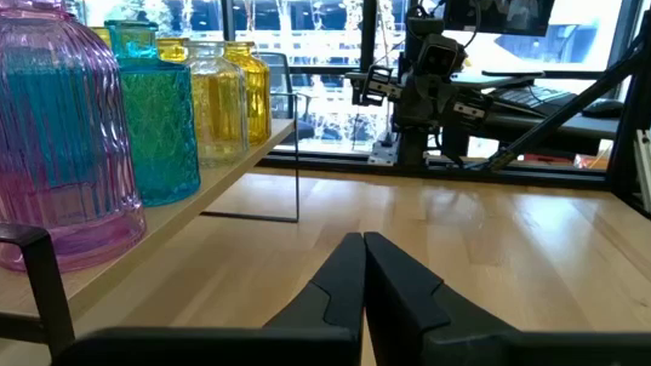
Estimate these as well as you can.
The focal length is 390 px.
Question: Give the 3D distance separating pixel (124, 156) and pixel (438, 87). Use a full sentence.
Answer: A string stretched from pixel (124, 156) to pixel (438, 87) would measure 45.3 cm.

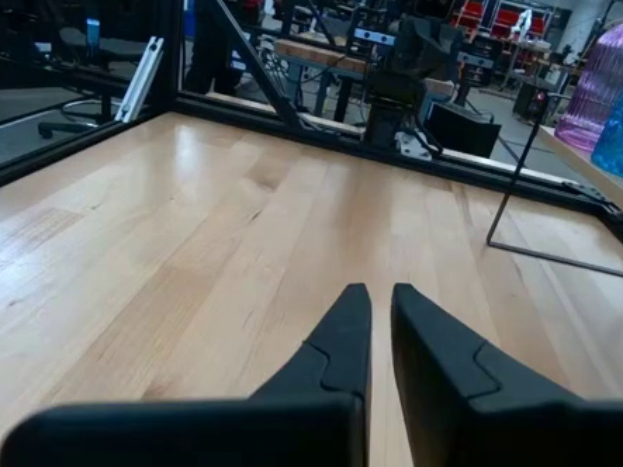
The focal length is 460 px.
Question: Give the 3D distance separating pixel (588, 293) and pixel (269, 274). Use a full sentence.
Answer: A string stretched from pixel (588, 293) to pixel (269, 274) would measure 34.3 cm.

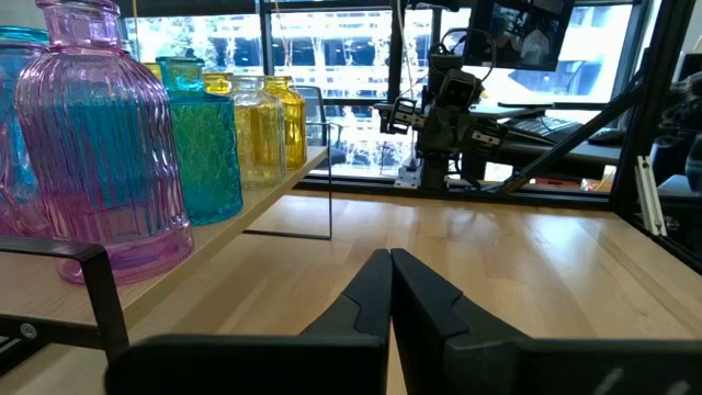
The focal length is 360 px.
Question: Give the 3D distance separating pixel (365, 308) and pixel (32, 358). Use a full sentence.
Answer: A string stretched from pixel (365, 308) to pixel (32, 358) would measure 41.3 cm.

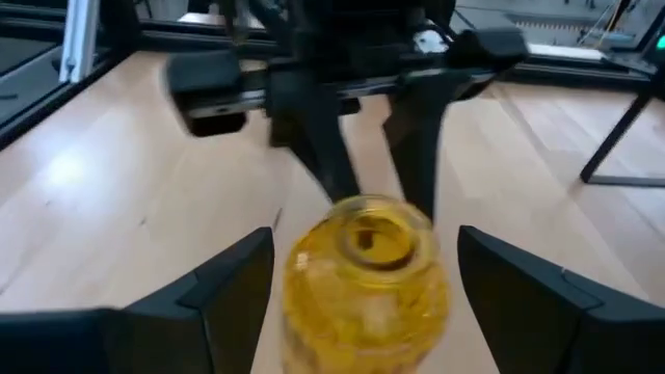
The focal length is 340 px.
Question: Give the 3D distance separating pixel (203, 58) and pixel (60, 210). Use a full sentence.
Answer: A string stretched from pixel (203, 58) to pixel (60, 210) would measure 17.0 cm.

